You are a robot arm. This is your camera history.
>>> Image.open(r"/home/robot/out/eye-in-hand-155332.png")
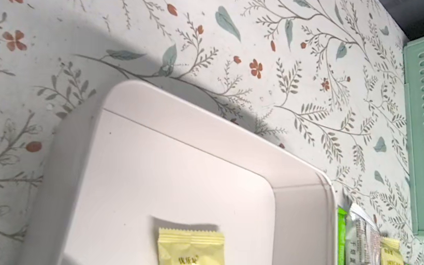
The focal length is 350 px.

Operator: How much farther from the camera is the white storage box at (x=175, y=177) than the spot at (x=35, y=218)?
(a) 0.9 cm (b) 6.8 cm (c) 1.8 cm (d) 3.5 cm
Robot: (b) 6.8 cm
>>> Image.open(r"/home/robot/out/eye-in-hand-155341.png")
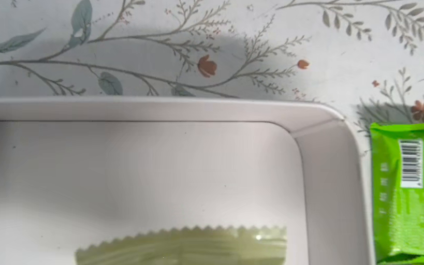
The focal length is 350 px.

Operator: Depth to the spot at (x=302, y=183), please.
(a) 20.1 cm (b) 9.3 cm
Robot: (a) 20.1 cm
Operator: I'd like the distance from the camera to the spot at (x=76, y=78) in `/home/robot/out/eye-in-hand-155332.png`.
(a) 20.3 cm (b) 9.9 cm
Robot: (a) 20.3 cm
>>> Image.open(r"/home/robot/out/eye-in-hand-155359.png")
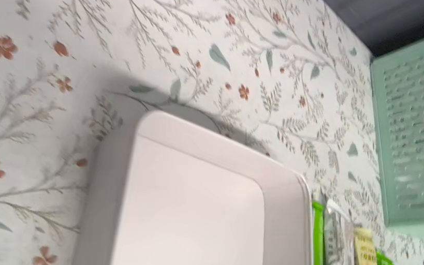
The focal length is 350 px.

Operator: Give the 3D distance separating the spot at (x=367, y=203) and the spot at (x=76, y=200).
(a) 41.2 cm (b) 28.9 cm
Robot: (a) 41.2 cm
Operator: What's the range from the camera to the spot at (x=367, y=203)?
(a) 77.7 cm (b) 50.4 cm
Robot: (b) 50.4 cm
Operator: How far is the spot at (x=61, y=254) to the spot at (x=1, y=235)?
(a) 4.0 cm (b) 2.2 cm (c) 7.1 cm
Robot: (a) 4.0 cm
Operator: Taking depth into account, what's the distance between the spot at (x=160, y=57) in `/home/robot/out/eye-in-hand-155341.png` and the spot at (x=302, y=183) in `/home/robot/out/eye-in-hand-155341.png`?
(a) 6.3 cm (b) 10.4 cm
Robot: (b) 10.4 cm
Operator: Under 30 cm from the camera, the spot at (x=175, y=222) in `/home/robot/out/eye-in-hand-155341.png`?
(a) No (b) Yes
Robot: (b) Yes
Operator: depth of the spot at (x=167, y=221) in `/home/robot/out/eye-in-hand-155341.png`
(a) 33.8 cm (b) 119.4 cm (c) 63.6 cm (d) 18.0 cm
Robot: (d) 18.0 cm
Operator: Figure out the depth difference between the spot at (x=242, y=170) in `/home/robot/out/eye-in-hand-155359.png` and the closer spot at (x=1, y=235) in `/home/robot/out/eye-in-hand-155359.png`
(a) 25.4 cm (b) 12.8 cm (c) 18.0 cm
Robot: (b) 12.8 cm
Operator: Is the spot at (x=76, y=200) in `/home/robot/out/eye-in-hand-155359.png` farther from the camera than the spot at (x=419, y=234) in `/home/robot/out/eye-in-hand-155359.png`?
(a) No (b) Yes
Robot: (a) No
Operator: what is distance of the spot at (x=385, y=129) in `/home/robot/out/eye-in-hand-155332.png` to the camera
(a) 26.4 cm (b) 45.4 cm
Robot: (b) 45.4 cm
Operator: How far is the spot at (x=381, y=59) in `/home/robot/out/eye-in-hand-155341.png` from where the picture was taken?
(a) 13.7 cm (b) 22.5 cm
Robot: (b) 22.5 cm
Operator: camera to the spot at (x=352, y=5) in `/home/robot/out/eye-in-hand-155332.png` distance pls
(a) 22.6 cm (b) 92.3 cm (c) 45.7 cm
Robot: (c) 45.7 cm
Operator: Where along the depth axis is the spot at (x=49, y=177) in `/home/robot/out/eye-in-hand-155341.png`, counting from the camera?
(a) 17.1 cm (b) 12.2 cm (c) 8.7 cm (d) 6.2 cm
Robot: (a) 17.1 cm
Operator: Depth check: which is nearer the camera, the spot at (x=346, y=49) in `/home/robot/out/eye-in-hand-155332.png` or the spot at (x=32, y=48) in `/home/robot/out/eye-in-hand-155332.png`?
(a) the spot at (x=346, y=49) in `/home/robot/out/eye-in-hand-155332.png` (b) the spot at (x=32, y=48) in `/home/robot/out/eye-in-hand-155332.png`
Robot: (b) the spot at (x=32, y=48) in `/home/robot/out/eye-in-hand-155332.png`
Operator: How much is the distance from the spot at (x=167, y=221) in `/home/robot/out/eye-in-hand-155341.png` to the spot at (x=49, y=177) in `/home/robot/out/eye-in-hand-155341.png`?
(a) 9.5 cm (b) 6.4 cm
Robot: (b) 6.4 cm
